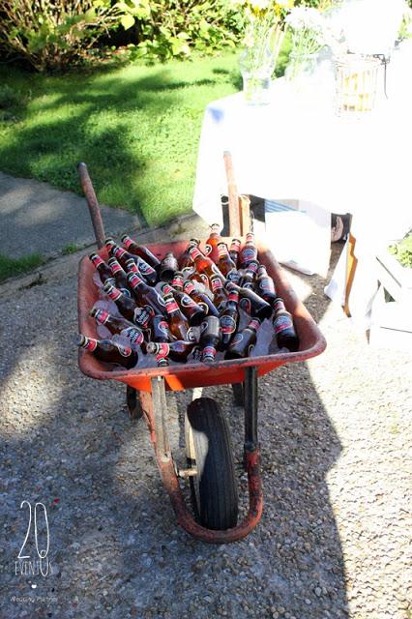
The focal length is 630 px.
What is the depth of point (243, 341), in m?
2.314
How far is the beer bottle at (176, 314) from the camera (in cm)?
243.8
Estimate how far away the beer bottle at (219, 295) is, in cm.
260.9
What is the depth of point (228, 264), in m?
2.748
